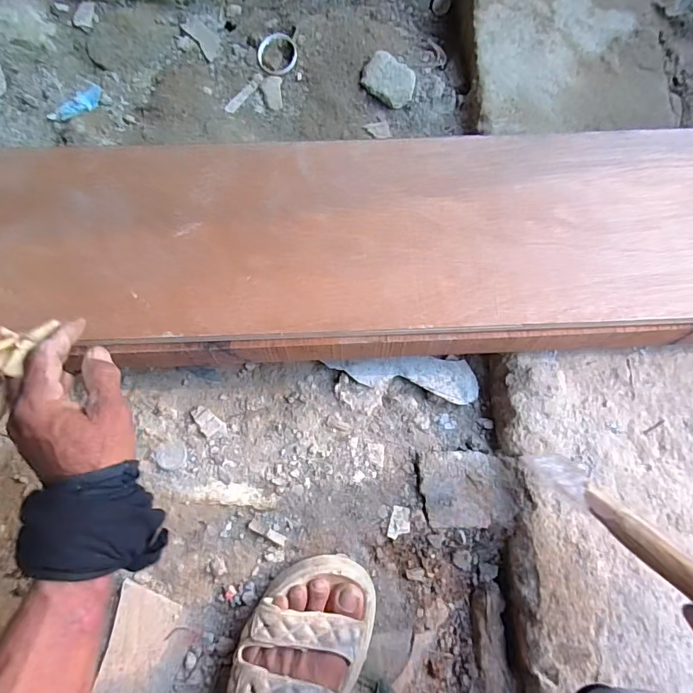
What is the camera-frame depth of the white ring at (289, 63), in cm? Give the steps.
Edge pixels: (277, 32), (277, 76)
Real size parallel to the image plane ≈ 6.0 cm
Size in pixels = 76 − 32 = 44 px
Focal length ≈ 460 px
Depth = focal length × real size ÷ size in pixels = 460 × 6.0 ÷ 44 = 62.7 cm
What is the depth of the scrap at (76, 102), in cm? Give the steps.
Edge pixels: (48, 119), (102, 90)
Real size parallel to the image plane ≈ 7.9 cm
Size in pixels = √((102 − 48)² + (119 − 90)²) = 61 px
Depth = focal length × real size ÷ size in pixels = 460 × 7.9 ÷ 61 = 59.6 cm
